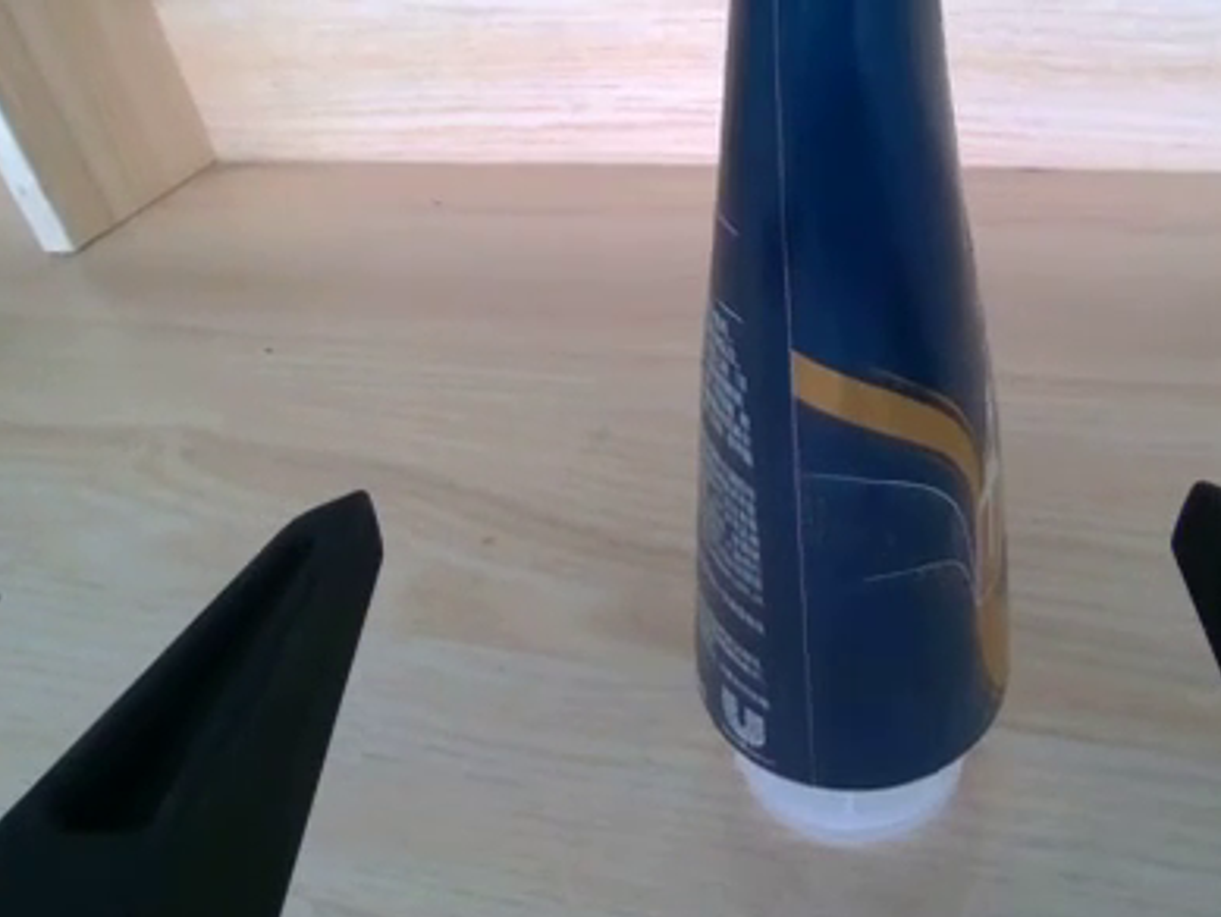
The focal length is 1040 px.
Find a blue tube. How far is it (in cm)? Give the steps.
Position in the image: (849, 441)
Opposite edges: (704, 417), (993, 417)
Apparent span = 993 - 704 = 289 px
Physical span ≈ 3.8 cm
Distance = focal length × physical span / apparent span = 1040 × 3.8 / 289 = 13.7 cm
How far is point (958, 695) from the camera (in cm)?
16.2
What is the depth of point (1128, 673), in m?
0.224
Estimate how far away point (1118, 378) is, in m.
0.305
